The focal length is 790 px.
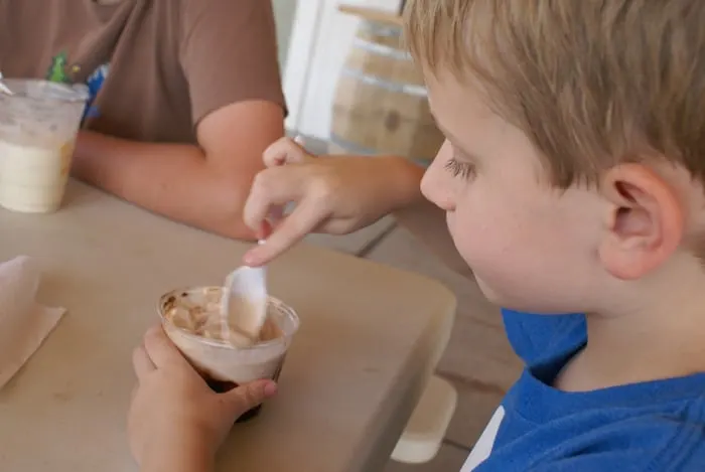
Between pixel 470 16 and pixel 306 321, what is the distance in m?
0.34

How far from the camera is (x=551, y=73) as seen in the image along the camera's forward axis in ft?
1.45

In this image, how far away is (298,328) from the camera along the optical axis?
2.23 ft

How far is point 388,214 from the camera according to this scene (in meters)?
0.80

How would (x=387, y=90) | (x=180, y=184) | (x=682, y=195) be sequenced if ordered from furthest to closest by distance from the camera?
(x=387, y=90) > (x=180, y=184) > (x=682, y=195)

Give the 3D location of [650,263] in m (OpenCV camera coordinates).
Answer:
(0.17, 0.02, 0.46)

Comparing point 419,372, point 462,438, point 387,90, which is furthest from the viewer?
point 387,90

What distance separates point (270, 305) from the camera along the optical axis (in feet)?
2.12

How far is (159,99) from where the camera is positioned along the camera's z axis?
110 cm

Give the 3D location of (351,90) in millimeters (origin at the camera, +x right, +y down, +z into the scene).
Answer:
(-2, -528, 2846)

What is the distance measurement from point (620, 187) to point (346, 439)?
26cm

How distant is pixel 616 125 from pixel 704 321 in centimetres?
15

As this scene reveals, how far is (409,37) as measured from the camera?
56 centimetres

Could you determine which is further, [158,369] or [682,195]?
[158,369]

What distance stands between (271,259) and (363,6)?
8.99ft

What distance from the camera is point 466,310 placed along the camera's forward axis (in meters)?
2.12

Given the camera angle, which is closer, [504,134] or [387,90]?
[504,134]

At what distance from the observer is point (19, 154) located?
0.83m

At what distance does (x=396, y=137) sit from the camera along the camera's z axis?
9.12 feet

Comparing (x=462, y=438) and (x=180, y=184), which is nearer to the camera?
(x=180, y=184)

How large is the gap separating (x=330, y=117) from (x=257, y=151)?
2.19 meters

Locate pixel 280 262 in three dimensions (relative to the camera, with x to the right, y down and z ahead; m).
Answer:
(-0.08, 0.03, 0.83)

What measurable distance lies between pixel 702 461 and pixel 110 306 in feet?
1.55
